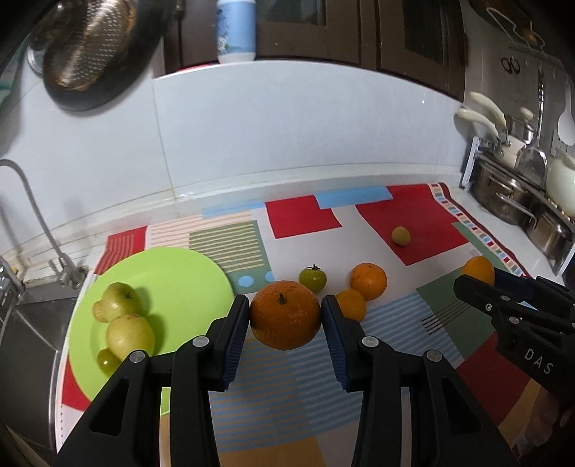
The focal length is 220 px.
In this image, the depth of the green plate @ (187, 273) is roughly 0.247m.
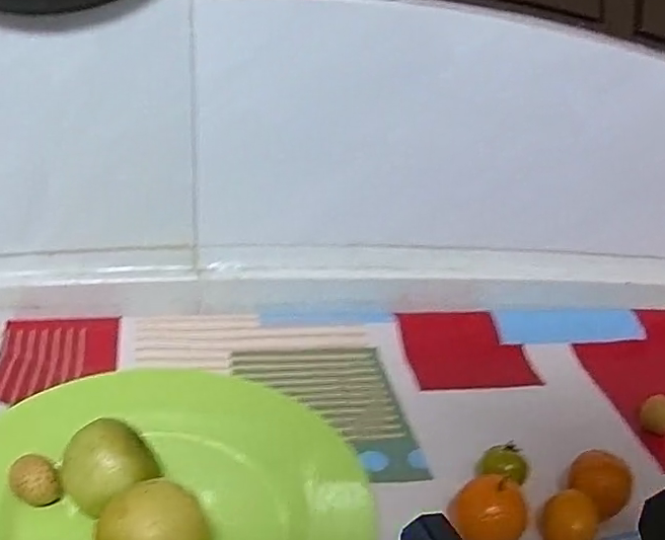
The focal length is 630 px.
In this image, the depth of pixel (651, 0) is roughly 0.526m.
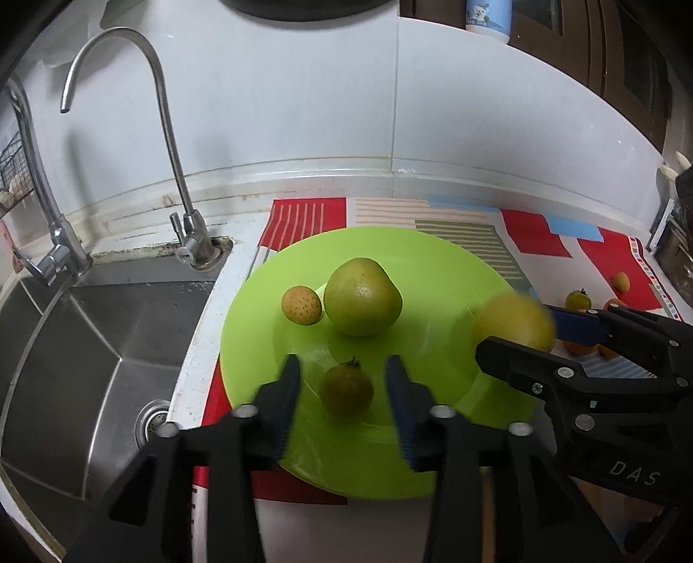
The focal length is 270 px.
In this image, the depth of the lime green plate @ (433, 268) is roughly 0.221m.
